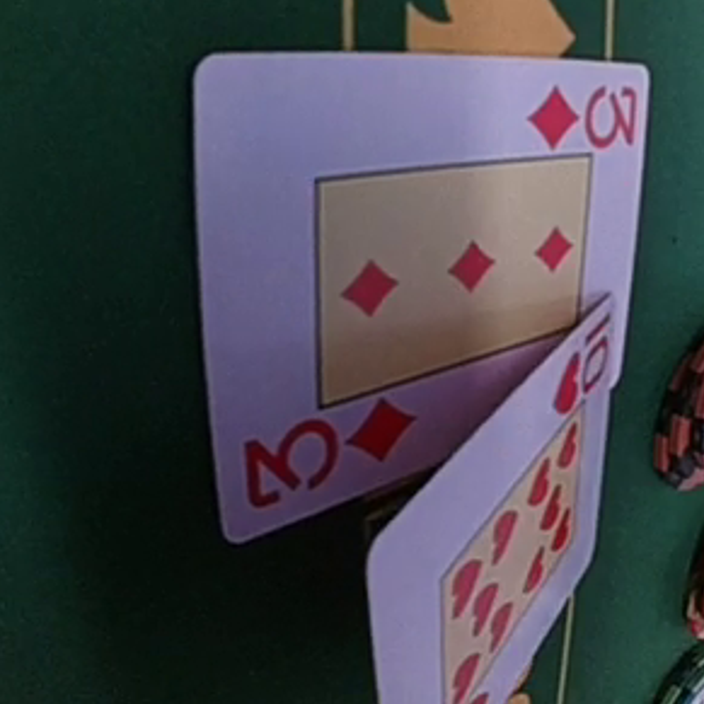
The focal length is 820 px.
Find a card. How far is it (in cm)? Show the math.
Location: (414, 218)
Opposite edges: (422, 56), (422, 470)
Size in the image = 470 − 56 = 414 px
Actual size ≈ 6.2 cm
Distance from the camera = focal length × actual size / size in the image = 820 × 6.2 / 414 = 12.3 cm
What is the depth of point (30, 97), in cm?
7.2
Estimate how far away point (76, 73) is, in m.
0.075
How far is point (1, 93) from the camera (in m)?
0.070
